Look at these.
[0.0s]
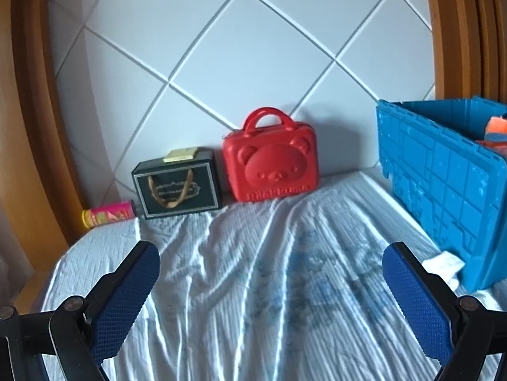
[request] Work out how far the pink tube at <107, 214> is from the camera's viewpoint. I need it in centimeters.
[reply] 83.8
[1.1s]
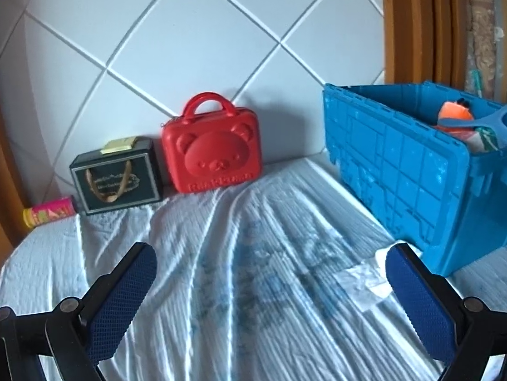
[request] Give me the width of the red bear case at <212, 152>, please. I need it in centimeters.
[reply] 28.4
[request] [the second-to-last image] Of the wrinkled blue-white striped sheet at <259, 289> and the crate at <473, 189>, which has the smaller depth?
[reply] crate
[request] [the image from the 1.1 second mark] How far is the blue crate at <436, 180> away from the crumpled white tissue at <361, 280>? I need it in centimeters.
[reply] 24.9
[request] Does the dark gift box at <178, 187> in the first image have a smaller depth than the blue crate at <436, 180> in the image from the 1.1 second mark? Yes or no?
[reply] No
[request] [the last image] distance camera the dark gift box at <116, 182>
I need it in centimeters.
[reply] 73.9
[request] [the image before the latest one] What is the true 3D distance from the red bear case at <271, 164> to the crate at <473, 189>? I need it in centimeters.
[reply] 57.3
